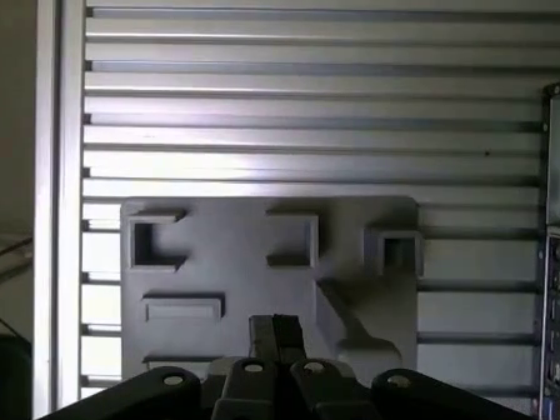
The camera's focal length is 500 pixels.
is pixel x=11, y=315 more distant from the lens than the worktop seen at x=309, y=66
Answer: Yes.
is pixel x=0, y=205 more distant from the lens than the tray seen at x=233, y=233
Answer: Yes.
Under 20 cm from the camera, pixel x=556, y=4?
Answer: No.
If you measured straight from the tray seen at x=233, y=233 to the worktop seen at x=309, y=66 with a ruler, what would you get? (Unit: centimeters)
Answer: 13 cm.
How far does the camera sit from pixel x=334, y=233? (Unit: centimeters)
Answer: 36 cm.
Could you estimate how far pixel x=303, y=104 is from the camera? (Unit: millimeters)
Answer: 361 mm.
